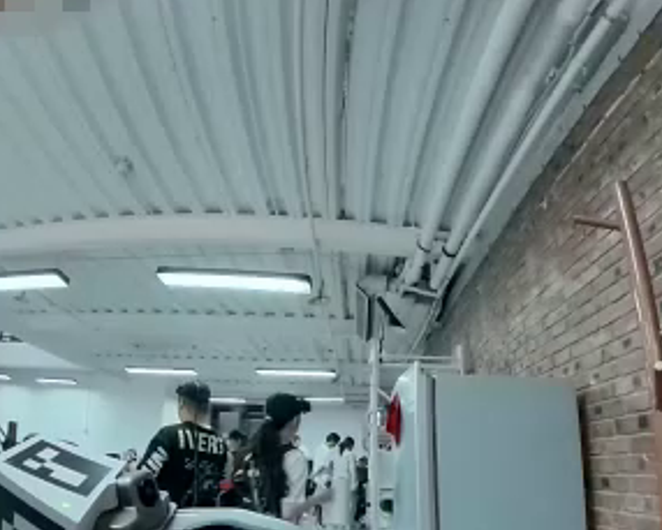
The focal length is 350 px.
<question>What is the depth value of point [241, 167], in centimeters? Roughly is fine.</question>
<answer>Point [241, 167] lies at roughly 250 cm from the camera.</answer>
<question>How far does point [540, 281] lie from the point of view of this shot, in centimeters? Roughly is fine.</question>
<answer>Looking through the camera, point [540, 281] is about 136 cm away.</answer>
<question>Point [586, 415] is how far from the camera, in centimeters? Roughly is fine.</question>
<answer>In camera coordinates, point [586, 415] has a depth of 85 cm.</answer>
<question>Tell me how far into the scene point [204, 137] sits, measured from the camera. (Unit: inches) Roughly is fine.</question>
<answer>Measured from the camera, point [204, 137] is 89 in away.</answer>
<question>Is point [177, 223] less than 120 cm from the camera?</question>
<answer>no</answer>
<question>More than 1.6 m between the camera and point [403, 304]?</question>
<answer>yes</answer>
